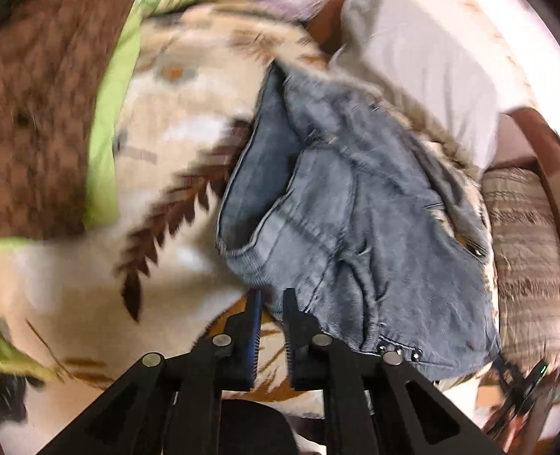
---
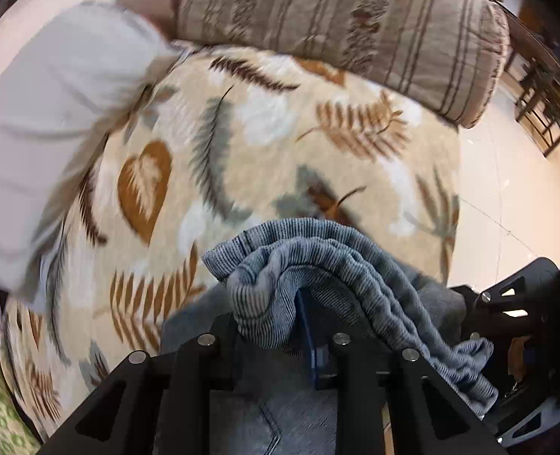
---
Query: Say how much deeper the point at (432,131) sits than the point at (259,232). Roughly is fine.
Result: 17cm
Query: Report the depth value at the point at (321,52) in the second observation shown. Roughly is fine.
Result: 34cm
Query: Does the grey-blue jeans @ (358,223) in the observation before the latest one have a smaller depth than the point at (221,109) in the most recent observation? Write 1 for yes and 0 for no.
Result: 1
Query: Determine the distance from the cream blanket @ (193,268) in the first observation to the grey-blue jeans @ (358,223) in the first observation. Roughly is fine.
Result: 15cm
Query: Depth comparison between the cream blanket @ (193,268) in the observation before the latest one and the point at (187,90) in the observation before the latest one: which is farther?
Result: The point at (187,90) in the observation before the latest one
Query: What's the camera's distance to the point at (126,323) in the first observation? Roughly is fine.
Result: 12cm
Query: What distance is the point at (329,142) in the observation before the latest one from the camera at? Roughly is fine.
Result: 24cm
